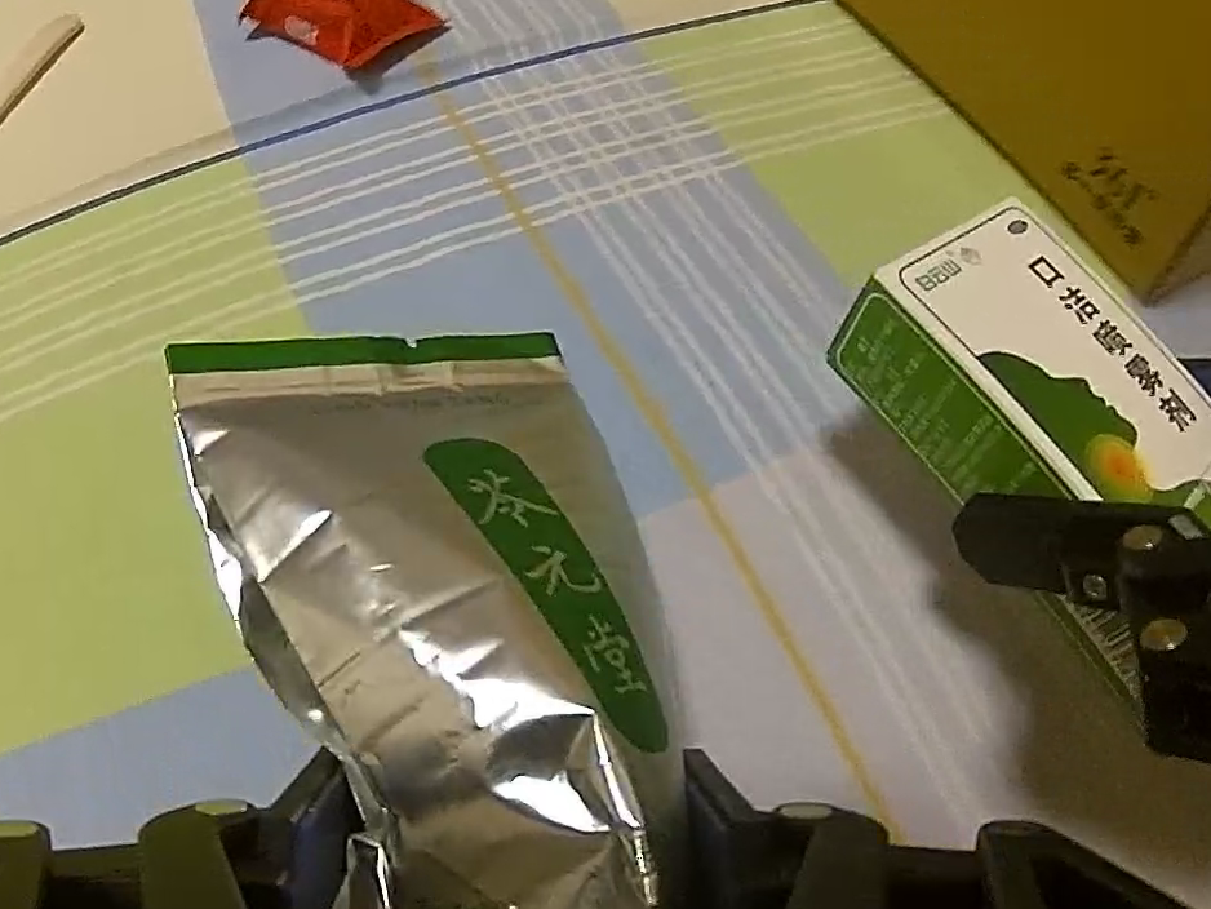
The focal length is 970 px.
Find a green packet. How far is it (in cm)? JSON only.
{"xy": [1010, 363], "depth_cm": 16.8}
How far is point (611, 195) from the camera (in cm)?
28.0
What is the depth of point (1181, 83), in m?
0.207
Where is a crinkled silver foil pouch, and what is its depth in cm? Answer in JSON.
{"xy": [429, 562], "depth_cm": 13.6}
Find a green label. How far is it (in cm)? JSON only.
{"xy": [493, 486], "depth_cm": 14.9}
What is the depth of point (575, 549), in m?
0.146
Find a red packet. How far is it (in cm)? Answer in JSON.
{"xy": [328, 8], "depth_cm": 29.6}
